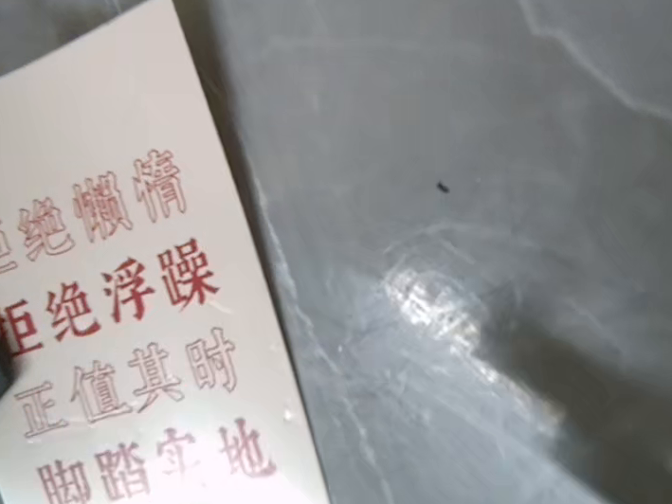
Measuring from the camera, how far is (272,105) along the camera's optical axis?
5.26 inches

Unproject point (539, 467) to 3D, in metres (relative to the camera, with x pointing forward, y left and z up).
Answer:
(0.114, -0.034, -0.034)

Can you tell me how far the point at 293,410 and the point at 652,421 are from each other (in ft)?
0.247

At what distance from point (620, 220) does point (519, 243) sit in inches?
0.62

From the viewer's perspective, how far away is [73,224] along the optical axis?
154 mm

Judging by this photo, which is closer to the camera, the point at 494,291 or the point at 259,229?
the point at 494,291

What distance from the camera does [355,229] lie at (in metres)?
0.127

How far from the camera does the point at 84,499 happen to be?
0.561 ft

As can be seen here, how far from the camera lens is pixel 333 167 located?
5.01 inches

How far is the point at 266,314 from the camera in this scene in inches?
5.79

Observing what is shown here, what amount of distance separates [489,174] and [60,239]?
0.107 meters

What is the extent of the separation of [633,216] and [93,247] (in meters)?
0.119

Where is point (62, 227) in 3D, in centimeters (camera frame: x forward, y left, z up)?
(15.5, 6.9, 0.6)

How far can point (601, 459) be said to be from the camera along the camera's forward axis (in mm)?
107

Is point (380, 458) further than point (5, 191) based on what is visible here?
No

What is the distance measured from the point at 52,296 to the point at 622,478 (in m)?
0.131

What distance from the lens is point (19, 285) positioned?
6.31 inches

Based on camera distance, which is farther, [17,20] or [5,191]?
[17,20]

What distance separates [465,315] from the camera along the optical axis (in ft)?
0.381

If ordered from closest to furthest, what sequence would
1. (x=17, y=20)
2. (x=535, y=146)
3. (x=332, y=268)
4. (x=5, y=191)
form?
(x=535, y=146), (x=332, y=268), (x=5, y=191), (x=17, y=20)

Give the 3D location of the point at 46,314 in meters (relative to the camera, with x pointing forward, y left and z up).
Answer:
(0.161, 0.075, -0.014)

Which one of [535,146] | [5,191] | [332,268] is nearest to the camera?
[535,146]

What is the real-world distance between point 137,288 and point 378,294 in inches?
2.48
